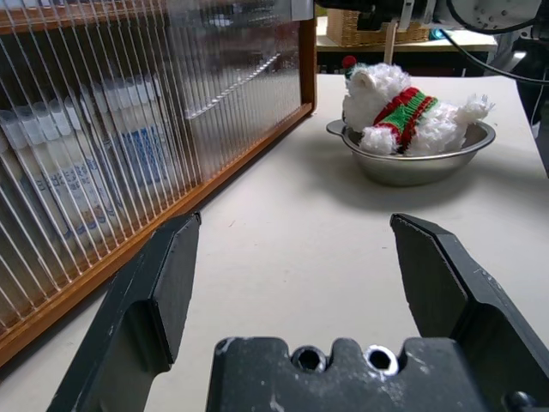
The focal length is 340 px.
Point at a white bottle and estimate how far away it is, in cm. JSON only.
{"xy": [9, 119], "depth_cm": 16.9}
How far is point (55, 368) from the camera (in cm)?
18.5
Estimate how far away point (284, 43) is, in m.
0.39
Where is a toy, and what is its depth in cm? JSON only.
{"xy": [399, 120], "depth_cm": 31.7}
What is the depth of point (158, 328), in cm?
7.1
